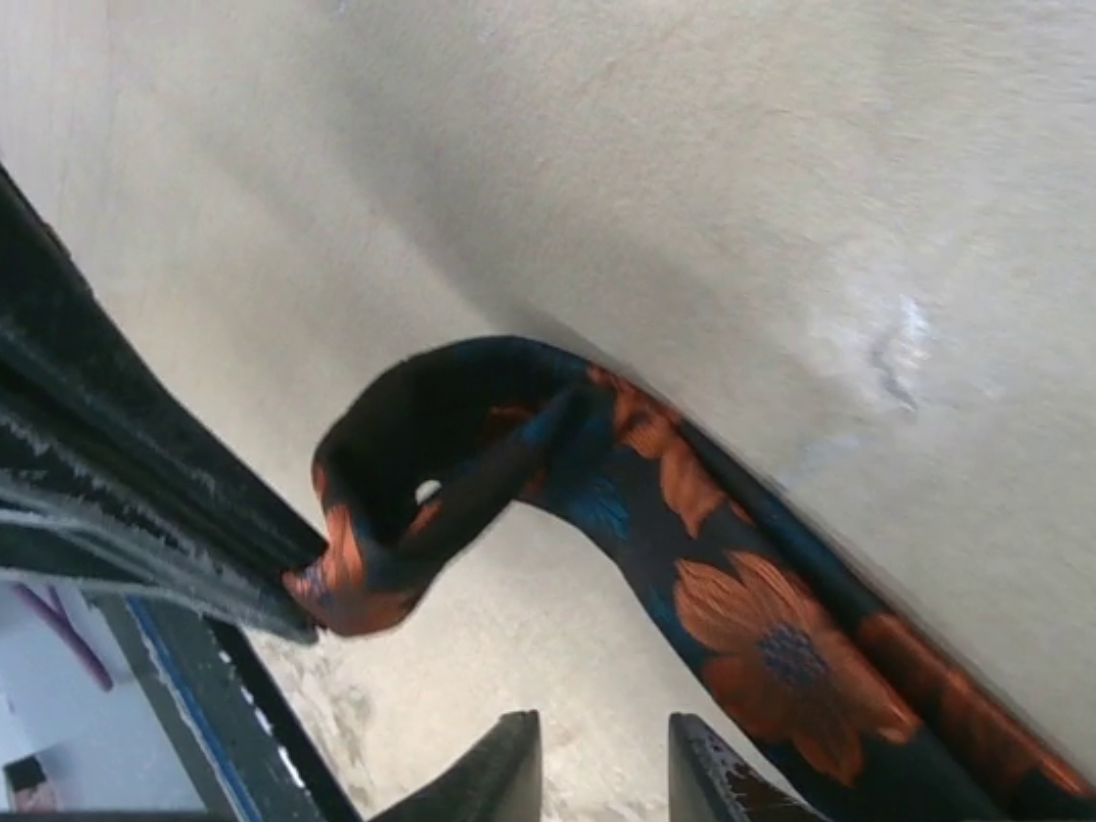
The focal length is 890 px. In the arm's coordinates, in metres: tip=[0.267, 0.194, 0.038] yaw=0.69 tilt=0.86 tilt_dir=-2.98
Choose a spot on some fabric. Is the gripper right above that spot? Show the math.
Fabric: at (823, 714)
Where the gripper would land: (678, 675)
Gap right in the picture ~ 0.030 m
Gap up in the picture ~ 0.005 m (measured in the arm's xy plane; from this camera angle, the point appears below the landing spot)
Picture right, in the arm's axes = (cos(yaw), sin(yaw)) = (cos(0.69), sin(0.69)) = (0.771, 0.637)
Picture up, in the arm's axes = (-sin(yaw), cos(yaw)) = (-0.637, 0.771)
Move = gap right * picture right + gap up * picture up = 0.030 * (0.771, 0.637) + 0.005 * (-0.637, 0.771) = (0.020, 0.023) m
Goal = tip + move = (0.267, 0.194) + (0.020, 0.023) = (0.287, 0.217) m
Length of the move = sqrt(0.020**2 + 0.023**2) = 0.030 m
Lined up (within 0.02 m)? 0.030 >= 0.02, so no
